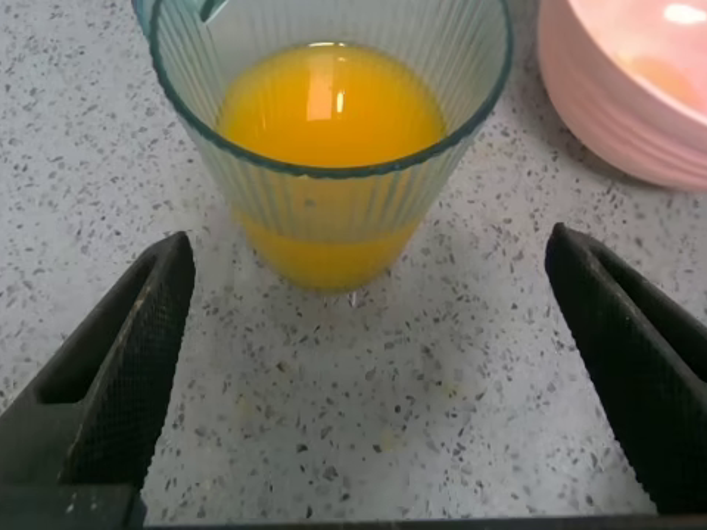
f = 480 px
Where along the depth axis is the cup at 332,206, counting from the camera? Measure in cm. Return JSON.
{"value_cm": 10.8}
Find the distance between pixel 211,287 and the camera. Measure in cm. Return JSON.
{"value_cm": 19.6}
When you look at this photo, can you tell me which of the two, pixel 413,390 or pixel 199,44, is positioned farther away from the camera that took it? Return JSON.
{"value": "pixel 413,390"}
depth from camera for pixel 86,429
Measure in cm. Return JSON.
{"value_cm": 6.8}
